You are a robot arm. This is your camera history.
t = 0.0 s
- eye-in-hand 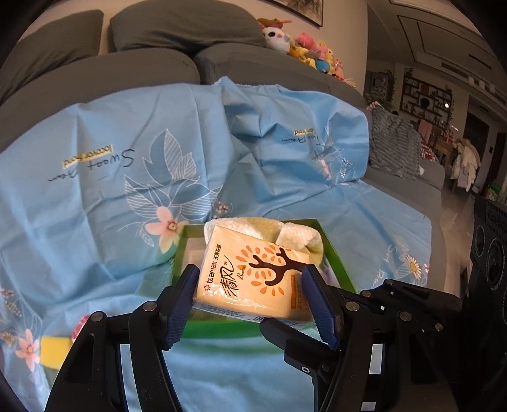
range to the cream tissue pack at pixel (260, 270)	0.112 m
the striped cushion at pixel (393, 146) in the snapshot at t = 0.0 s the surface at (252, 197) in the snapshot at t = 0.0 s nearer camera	the surface at (252, 197) in the snapshot at t = 0.0 s
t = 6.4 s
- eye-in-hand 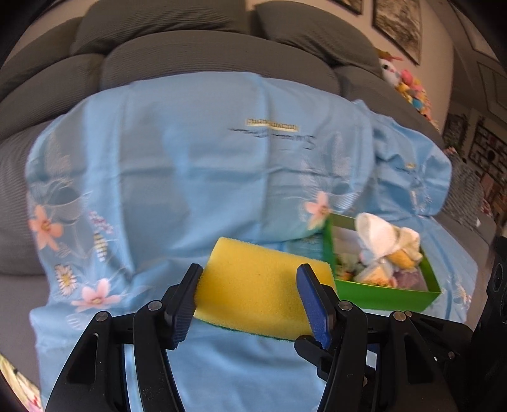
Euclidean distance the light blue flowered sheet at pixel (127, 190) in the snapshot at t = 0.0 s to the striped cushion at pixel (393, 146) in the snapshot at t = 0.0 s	1.379 m
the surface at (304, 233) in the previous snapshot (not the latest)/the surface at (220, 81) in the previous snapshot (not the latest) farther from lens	the surface at (220, 81) in the previous snapshot (not the latest)
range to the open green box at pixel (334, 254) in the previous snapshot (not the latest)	0.311 m
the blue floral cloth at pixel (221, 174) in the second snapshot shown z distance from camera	0.321 m
